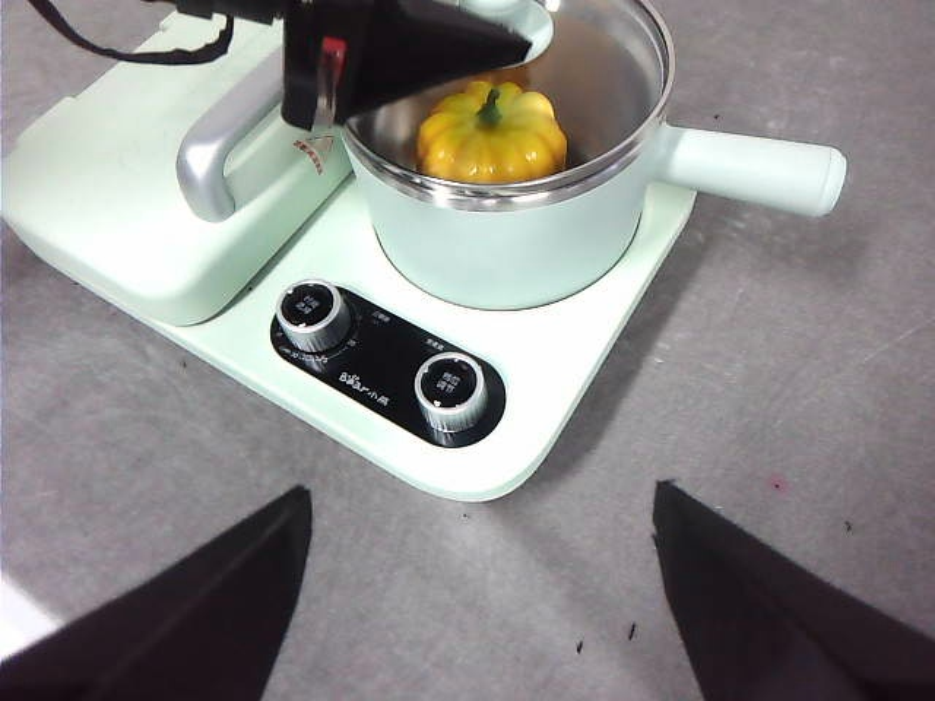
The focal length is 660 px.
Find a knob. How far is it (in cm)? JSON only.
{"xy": [449, 378], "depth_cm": 30.6}
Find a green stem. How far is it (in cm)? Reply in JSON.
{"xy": [488, 116], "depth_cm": 34.2}
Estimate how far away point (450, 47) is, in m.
0.280
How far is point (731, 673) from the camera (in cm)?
9.1
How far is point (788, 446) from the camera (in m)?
0.357
